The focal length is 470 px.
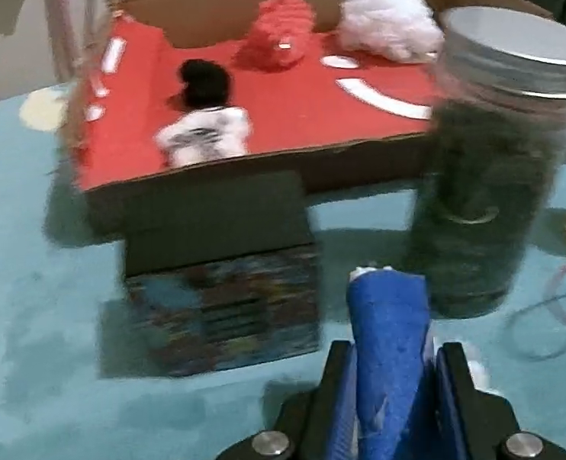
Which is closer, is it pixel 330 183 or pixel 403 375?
pixel 403 375

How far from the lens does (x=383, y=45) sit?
14.99 inches

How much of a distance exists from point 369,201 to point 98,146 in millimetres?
163

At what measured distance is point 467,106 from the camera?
13.9cm

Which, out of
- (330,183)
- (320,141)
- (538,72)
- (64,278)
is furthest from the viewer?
(320,141)

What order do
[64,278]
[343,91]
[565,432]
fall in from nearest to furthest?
[565,432]
[64,278]
[343,91]

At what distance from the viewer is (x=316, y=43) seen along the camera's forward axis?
42.6 centimetres

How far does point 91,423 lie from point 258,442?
0.410 feet

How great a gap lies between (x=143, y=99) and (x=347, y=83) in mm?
159

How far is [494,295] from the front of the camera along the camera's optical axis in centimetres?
19.0

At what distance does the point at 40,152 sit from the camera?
1.049 feet

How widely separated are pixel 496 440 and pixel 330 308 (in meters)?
0.14

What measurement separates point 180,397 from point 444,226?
12.5 cm

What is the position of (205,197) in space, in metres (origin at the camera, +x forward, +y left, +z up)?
(0.166, 0.028, 0.011)

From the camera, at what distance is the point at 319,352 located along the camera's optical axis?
0.626ft

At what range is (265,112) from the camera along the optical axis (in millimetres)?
327

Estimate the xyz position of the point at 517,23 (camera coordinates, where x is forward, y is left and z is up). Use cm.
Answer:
(13.9, -7.9, 7.5)

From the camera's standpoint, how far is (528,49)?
120 mm

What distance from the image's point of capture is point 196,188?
0.559 feet

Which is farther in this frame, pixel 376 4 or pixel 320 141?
pixel 376 4

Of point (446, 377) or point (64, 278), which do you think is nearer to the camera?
point (446, 377)

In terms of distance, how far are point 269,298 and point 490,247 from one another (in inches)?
3.40

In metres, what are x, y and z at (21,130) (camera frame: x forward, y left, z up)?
(0.351, 0.229, 0.083)
